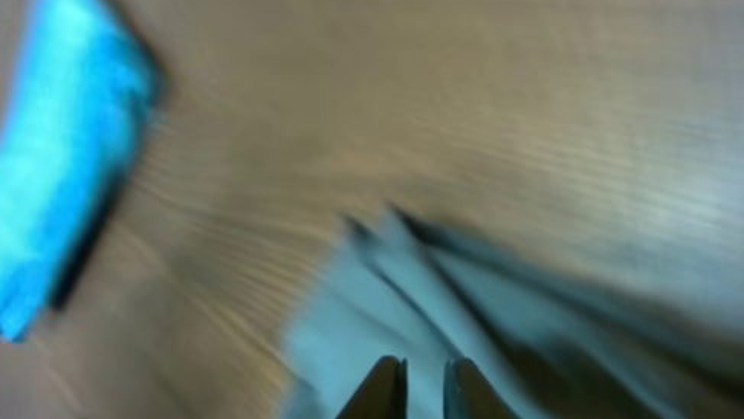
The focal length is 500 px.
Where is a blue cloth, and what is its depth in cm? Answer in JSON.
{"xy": [86, 80], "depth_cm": 42.1}
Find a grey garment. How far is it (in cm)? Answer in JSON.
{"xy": [643, 402], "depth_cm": 16.4}
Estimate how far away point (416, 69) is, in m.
0.24
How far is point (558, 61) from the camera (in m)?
0.20
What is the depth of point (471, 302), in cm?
20.4
